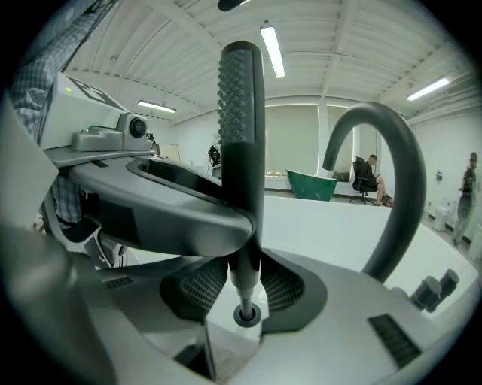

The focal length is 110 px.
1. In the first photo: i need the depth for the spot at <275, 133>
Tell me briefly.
Looks like 3.41 m.
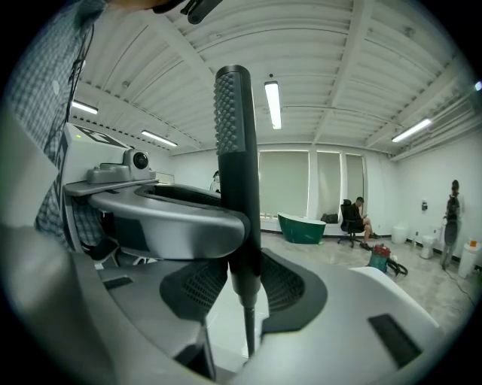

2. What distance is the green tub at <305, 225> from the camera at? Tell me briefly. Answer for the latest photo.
Approximately 2.70 m.
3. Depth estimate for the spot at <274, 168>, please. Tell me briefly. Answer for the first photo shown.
3.76 m, roughly.
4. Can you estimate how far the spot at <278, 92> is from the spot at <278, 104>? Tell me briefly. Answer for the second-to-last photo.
That's roughly 0.38 m.
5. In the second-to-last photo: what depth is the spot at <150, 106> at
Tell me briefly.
Roughly 2.29 m from the viewpoint.
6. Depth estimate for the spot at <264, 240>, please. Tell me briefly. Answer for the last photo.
It's about 3.02 m away.
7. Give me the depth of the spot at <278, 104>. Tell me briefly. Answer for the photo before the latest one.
Somewhere near 3.01 m.
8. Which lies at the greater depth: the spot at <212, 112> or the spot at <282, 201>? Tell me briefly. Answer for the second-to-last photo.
the spot at <212, 112>
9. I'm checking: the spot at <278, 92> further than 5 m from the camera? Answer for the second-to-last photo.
no
